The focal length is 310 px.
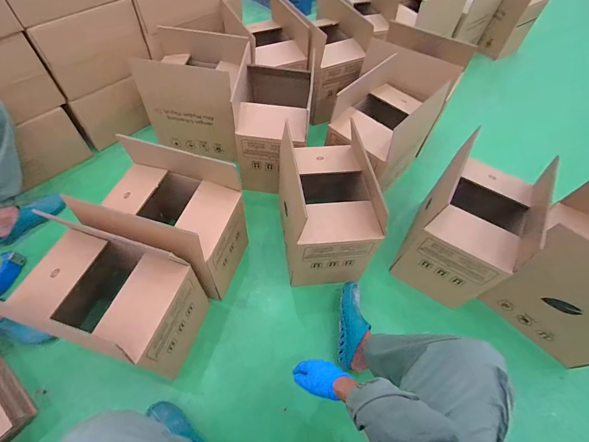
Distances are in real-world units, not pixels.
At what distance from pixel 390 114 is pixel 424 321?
76.7 cm

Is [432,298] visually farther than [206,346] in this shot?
Yes

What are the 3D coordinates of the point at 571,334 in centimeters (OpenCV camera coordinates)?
(80.6, 33.3, 92.6)

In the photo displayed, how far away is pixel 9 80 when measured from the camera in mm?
1003

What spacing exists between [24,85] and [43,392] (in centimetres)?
101.3

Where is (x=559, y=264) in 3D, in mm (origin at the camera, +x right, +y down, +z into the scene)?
(687, 115, 826)

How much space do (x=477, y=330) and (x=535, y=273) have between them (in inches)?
11.68

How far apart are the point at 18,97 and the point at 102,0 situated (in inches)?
17.82

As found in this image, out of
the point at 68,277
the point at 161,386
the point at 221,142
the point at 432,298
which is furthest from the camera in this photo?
the point at 221,142

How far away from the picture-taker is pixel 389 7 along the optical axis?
4.827 ft

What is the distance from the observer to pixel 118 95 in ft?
4.167

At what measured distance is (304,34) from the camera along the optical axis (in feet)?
4.293

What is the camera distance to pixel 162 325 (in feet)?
2.358

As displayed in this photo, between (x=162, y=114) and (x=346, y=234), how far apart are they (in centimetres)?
89.3

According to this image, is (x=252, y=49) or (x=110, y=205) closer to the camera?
(x=110, y=205)

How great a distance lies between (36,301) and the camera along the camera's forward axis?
0.681 metres

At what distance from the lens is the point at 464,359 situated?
55.2cm

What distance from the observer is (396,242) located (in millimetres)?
1290

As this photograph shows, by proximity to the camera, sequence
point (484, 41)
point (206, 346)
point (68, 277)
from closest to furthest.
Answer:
point (68, 277), point (206, 346), point (484, 41)

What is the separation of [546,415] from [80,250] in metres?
1.496

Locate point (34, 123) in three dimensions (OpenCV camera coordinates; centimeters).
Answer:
(-94.1, -35.2, 106.7)

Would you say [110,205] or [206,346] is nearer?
[110,205]

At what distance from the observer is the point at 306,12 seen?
2062 millimetres
